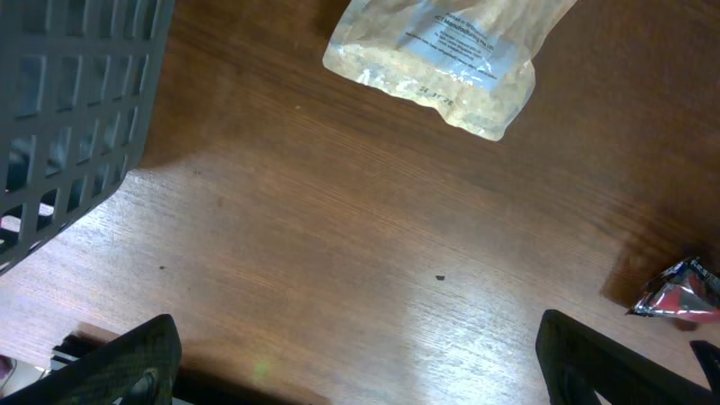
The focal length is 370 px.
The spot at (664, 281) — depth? 0.316 meters.
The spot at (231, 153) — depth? 0.304 meters.
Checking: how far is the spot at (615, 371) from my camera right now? 0.067 meters.
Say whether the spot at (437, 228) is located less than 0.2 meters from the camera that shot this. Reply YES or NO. NO.
